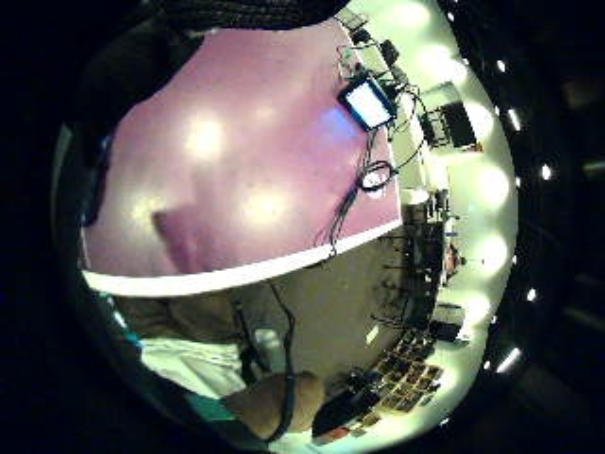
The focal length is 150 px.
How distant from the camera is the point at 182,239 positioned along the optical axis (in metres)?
0.127

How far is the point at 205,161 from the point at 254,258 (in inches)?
5.24

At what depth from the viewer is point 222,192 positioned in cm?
15.8

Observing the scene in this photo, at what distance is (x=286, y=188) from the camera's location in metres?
0.207

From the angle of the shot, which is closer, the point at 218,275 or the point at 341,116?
the point at 218,275

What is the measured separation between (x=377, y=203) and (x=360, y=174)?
0.328ft

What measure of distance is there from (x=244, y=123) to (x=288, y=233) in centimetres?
16.8

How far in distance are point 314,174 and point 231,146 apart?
0.438 feet

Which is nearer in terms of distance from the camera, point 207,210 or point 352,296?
point 207,210

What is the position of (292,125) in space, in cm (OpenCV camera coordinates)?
(-2.2, -13.5, 22.3)

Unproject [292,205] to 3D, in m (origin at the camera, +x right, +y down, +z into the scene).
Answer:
(-0.019, -0.002, 0.210)

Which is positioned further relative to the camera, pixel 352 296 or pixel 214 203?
pixel 352 296

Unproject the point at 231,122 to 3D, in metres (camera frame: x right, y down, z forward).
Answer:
(-0.101, -0.116, 0.168)

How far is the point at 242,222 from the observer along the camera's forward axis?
6.68 inches

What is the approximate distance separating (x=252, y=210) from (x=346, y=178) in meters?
0.194

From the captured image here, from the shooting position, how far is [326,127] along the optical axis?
0.874ft

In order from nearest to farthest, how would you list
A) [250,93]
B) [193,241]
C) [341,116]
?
1. [193,241]
2. [250,93]
3. [341,116]

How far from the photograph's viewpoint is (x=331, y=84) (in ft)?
1.017

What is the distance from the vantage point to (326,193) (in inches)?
9.80

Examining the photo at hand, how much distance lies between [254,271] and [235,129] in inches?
7.45

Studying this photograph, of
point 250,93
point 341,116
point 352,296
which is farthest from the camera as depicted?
point 352,296

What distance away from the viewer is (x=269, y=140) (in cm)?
19.8

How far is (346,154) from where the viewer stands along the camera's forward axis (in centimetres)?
29.3
